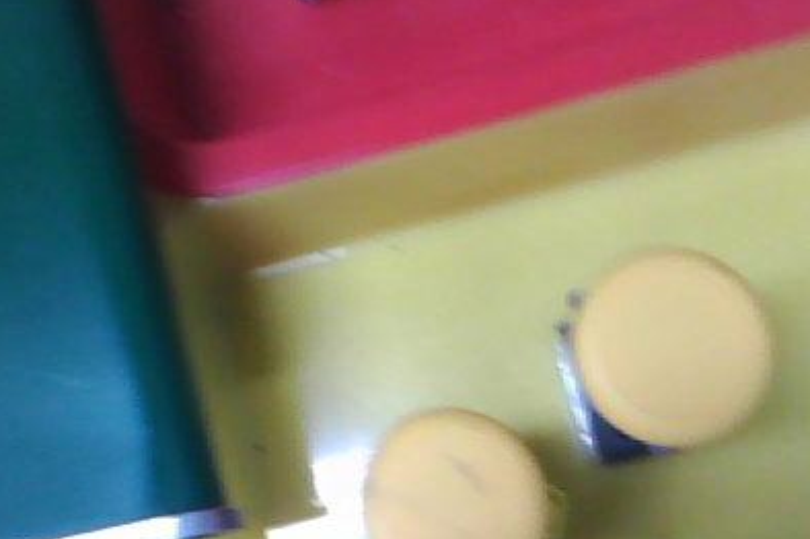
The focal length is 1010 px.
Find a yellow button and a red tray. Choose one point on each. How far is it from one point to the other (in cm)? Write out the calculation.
Yellow button: pixel (671, 332), depth ≈ 19.9 cm
Red tray: pixel (457, 25), depth ≈ 27.8 cm
Offset across the image ≈ 9.6 cm
Depth offset = 27.8 − 19.9 = 7.9 cm
Straight-line distance = √(offset across the image² + depth offset²) = √(9.6² + 7.9²) = 12.4 cm
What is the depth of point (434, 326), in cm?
27.5
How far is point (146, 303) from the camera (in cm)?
21.7
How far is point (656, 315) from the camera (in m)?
0.199
